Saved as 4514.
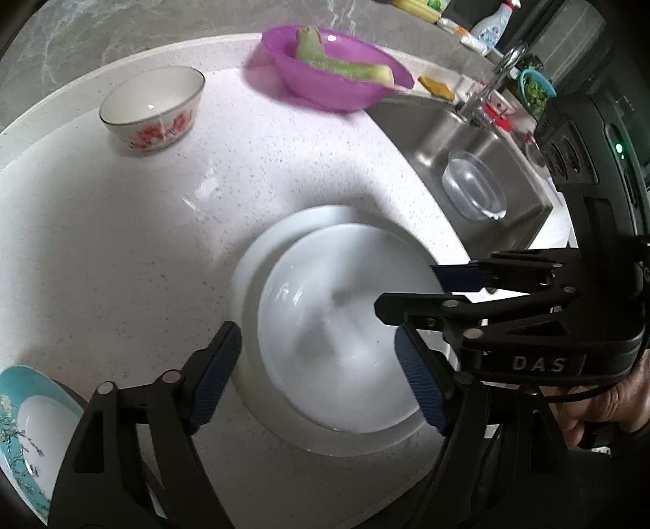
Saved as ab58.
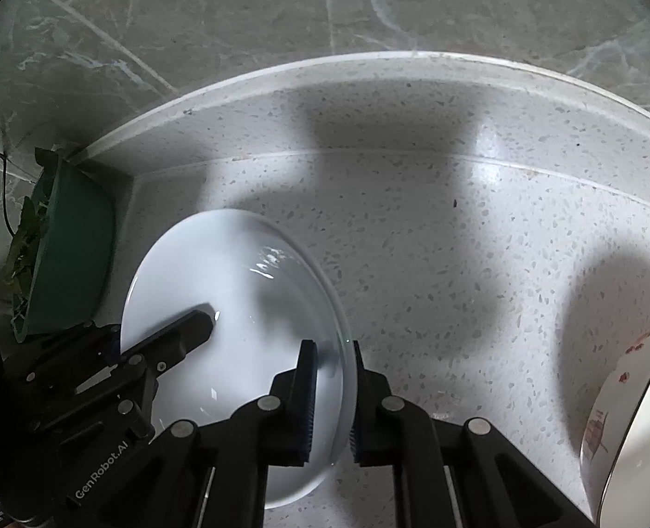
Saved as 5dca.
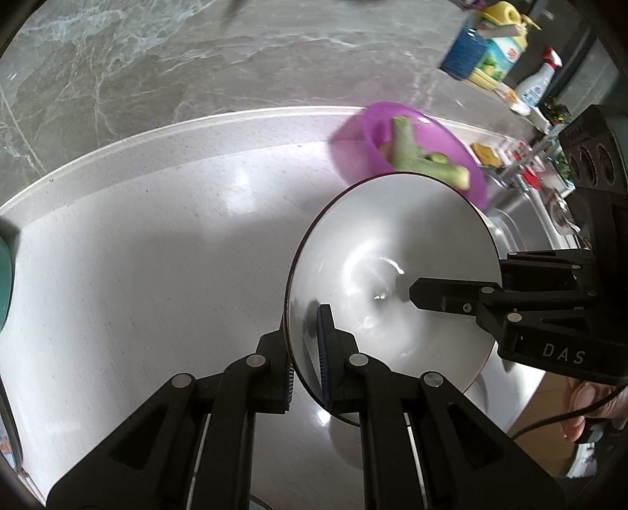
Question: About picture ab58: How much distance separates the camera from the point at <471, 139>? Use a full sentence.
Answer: The distance from the camera to the point at <471, 139> is 12.8 cm.

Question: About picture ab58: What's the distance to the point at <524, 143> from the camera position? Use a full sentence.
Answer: Along the camera's viewing axis, the point at <524, 143> is 11.3 cm out.

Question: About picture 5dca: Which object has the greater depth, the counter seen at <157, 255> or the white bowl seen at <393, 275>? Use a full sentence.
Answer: From the camera's viewpoint, the farther of the counter seen at <157, 255> and the white bowl seen at <393, 275> is the counter.

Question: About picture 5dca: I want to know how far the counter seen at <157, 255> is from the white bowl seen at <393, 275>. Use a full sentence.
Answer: The segment joining the counter seen at <157, 255> and the white bowl seen at <393, 275> has a length of 25.7 cm.

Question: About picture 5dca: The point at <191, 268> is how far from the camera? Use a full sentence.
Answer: From the lens, the point at <191, 268> is about 26.3 cm away.

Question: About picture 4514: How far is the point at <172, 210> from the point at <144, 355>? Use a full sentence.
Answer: Measured point to point, the point at <172, 210> and the point at <144, 355> are 14.7 cm apart.

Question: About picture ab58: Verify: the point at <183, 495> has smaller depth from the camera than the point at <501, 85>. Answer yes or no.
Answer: yes

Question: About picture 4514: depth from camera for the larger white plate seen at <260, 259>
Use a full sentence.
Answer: The distance between the lens and the larger white plate seen at <260, 259> is 13.9 cm.

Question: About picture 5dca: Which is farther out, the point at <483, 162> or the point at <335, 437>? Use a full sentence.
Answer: For the point at <483, 162> versus the point at <335, 437>, the deeper object is the point at <483, 162>.

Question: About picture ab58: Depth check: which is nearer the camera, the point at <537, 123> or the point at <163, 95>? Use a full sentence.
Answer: Of the point at <537, 123> and the point at <163, 95>, nearest the camera position is the point at <537, 123>.

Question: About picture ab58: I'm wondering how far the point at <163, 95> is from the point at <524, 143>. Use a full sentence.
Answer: Measured in 3D, the distance from the point at <524, 143> to the point at <163, 95> is 22.3 cm.

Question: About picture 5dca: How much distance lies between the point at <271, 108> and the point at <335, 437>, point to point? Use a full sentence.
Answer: The point at <271, 108> and the point at <335, 437> sit about 43.3 cm from each other.

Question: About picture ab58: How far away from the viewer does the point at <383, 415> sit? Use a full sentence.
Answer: As far as I can tell, the point at <383, 415> is 7.3 cm from the camera.

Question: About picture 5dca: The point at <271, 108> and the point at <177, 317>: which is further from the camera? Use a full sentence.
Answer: Looking at the point at <271, 108> and the point at <177, 317>, the one further back is the point at <271, 108>.

